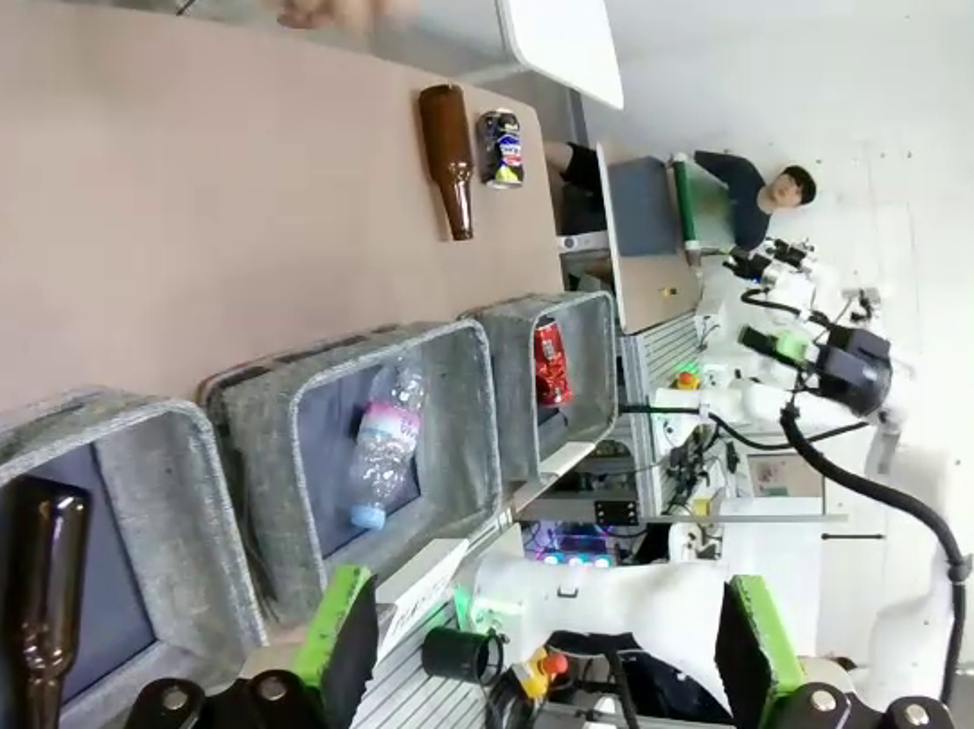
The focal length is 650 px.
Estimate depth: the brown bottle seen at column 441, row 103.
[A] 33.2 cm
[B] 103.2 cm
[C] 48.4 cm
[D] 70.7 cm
D
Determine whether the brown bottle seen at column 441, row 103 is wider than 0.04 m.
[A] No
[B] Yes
B
